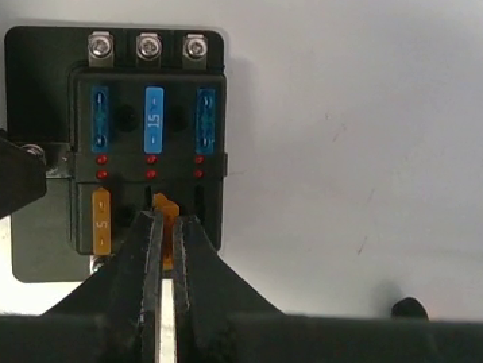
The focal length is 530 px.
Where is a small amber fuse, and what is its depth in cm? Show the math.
Pixel: (100, 197)
Opposite edges: (100, 188), (102, 255)
Span in the image = sqrt((102 - 100)**2 + (255 - 188)**2) = 67 px
Real span ~ 2.0 cm
Distance from the camera = focal length * real span / span in the image = 530 * 2.0 / 67 = 15.8 cm
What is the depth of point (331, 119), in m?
0.187
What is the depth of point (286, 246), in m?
0.194
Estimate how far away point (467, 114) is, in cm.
19.3
